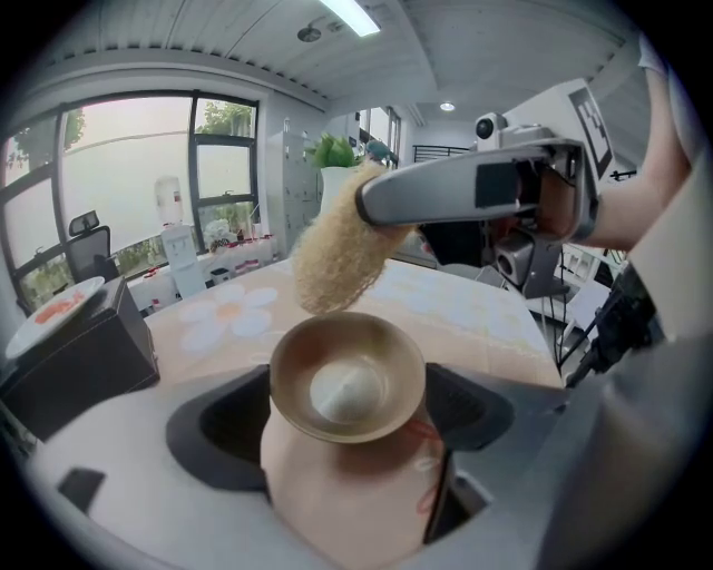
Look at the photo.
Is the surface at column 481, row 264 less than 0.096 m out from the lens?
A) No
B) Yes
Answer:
A
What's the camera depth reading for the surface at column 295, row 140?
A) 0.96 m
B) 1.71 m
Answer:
B
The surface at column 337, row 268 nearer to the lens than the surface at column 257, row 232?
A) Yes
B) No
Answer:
A
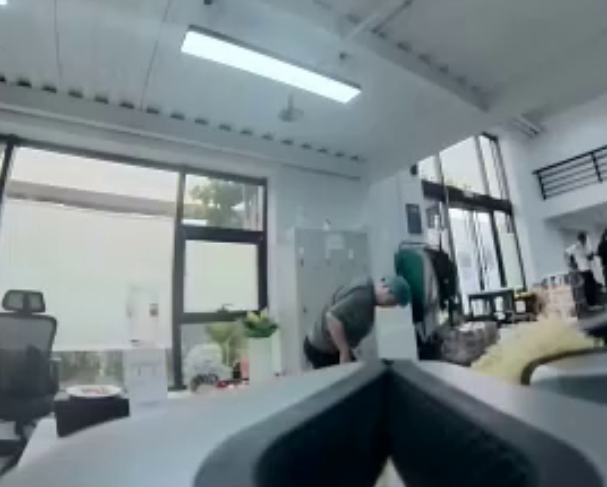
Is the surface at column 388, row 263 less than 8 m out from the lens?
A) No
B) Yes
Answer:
B
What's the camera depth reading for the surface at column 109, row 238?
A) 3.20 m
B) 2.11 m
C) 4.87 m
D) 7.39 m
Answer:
A
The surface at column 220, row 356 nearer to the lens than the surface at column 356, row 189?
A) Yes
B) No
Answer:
A
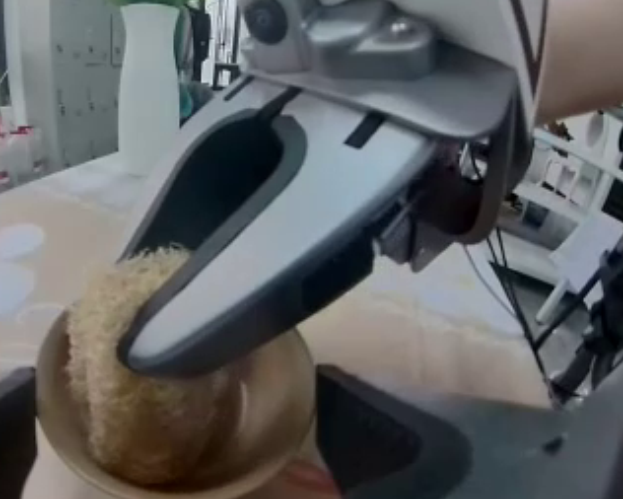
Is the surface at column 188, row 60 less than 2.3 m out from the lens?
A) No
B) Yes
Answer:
A
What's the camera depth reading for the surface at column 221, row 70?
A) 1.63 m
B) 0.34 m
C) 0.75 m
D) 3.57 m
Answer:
D
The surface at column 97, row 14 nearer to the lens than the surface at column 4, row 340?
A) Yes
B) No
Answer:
B
